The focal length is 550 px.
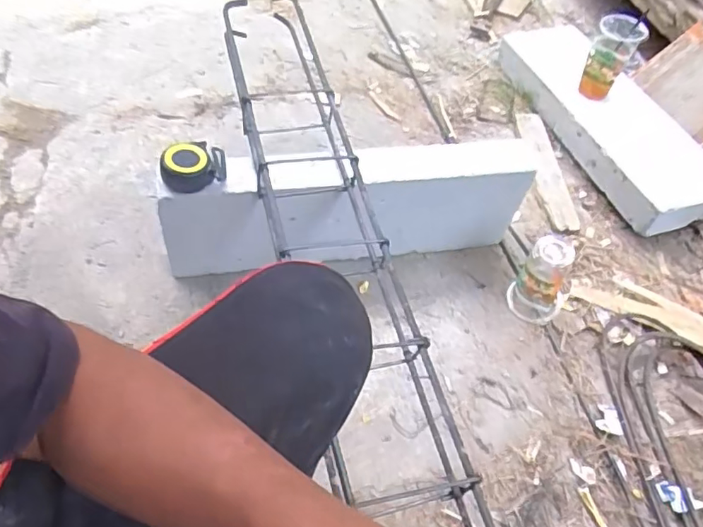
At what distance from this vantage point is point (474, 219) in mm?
978

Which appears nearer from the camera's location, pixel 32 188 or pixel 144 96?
pixel 32 188

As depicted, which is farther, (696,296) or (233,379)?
(696,296)

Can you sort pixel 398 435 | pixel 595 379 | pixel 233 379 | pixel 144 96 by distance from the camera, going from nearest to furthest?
pixel 233 379
pixel 398 435
pixel 595 379
pixel 144 96

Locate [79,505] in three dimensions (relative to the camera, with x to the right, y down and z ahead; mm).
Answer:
(-173, 154, 344)

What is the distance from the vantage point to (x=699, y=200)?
3.501 ft

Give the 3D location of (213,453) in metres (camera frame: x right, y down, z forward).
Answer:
(-0.073, 0.101, 0.291)

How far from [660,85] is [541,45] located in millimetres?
300

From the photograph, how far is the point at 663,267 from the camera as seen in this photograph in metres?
1.083

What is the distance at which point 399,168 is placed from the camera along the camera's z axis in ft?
2.843

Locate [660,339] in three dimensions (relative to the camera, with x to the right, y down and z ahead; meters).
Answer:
(0.517, 0.127, 0.945)

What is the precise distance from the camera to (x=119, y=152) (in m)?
1.073

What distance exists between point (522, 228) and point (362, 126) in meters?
0.396

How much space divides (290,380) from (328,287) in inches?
2.87

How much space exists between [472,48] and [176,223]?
3.223ft

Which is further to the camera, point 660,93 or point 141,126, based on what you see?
point 660,93

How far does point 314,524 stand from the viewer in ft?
0.854

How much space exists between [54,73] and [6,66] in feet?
0.334

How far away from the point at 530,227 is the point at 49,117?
100.9cm

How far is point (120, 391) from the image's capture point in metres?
0.303

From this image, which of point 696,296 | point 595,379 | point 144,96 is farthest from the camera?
point 144,96

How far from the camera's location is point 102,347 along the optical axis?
328 millimetres

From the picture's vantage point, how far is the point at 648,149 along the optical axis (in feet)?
3.816
